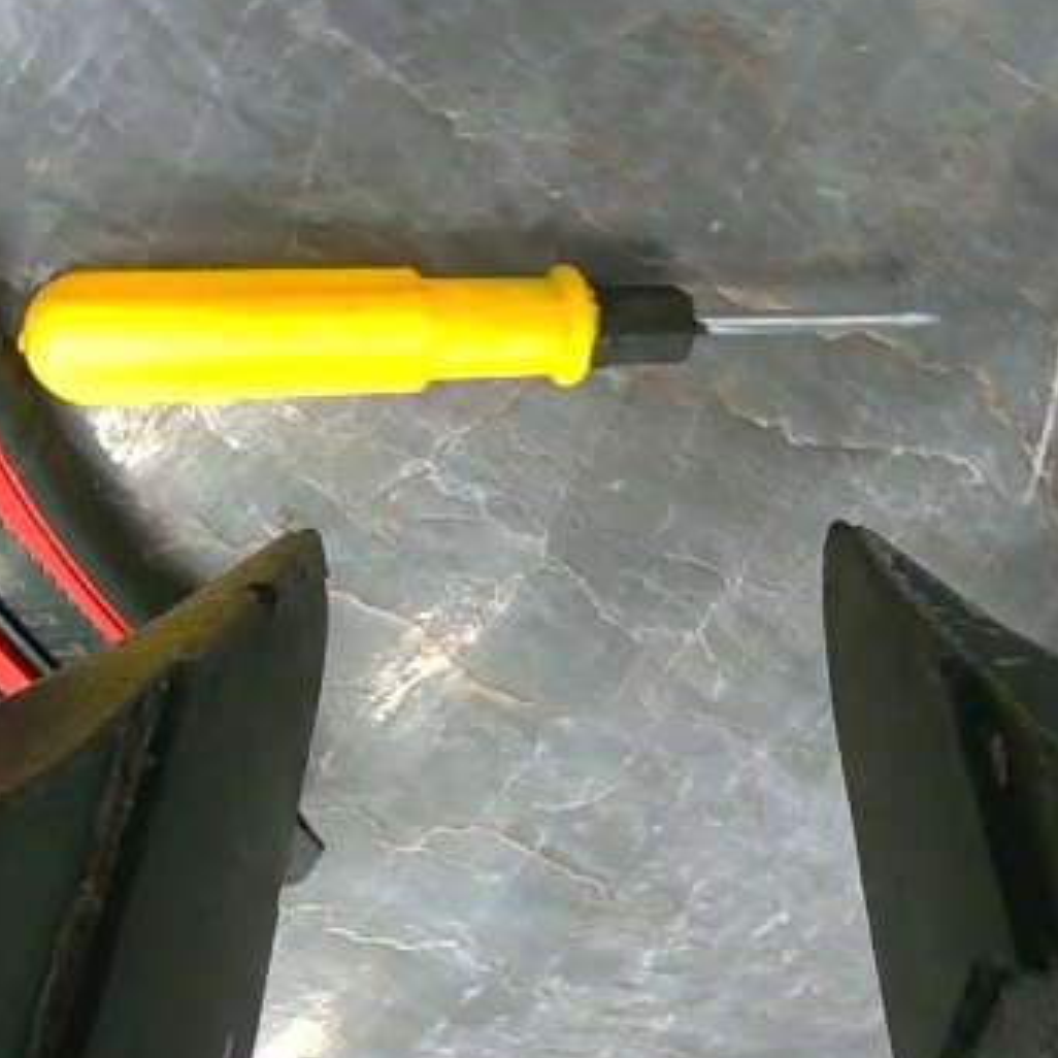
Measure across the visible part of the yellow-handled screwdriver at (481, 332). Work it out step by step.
Actual size ≈ 15.4 cm
Edge pixels: (19, 340), (923, 326)
Size in the image = √((923 - 19)² + (340 - 326)²) = 904 px
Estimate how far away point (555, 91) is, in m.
0.186
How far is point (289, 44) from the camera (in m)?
0.170
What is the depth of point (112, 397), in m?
0.170
